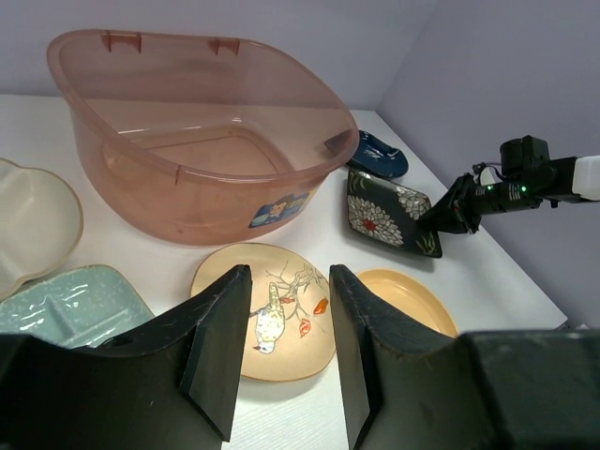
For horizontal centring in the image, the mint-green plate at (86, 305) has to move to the right.
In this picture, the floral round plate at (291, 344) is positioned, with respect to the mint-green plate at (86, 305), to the right.
